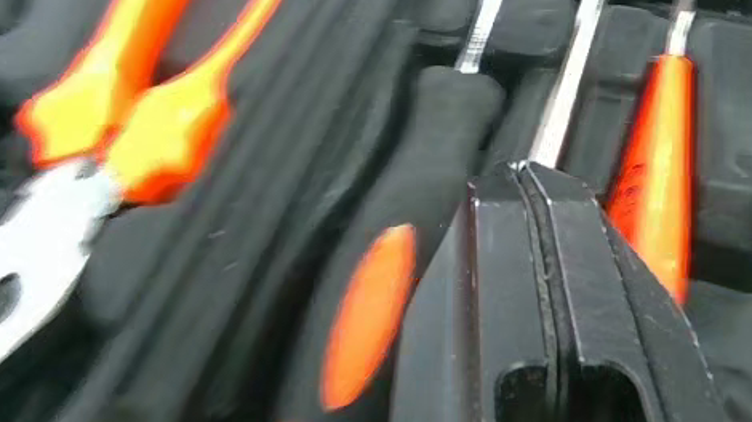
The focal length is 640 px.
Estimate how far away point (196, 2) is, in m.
0.153
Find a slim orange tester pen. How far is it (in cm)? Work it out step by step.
Position in the image: (653, 152)
Opposite edges: (624, 145), (694, 149)
Size in the image = sqrt((694 - 624)^2 + (149 - 145)^2) = 70 px
True size: about 1.3 cm
Depth = focal length * true size / size in the image = 640 * 1.3 / 70 = 11.9 cm
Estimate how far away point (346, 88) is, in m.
0.124
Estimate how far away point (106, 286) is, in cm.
10.7
